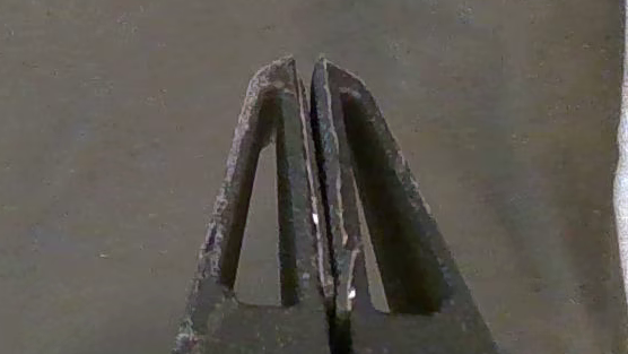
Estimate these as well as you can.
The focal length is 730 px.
(1) In this photo, does point [22, 232] lie less than 50 centimeters from the point the shot was taken from? True or false?
Solution: True
(2) How far away from the viewer does point [219, 34] sit? Reply in plain English.
Solution: Measured from the camera, point [219, 34] is 19 centimeters away.
(3) i need the depth for point [41, 226]
Reply in plain English.
Solution: Looking through the camera, point [41, 226] is about 21 centimeters away.
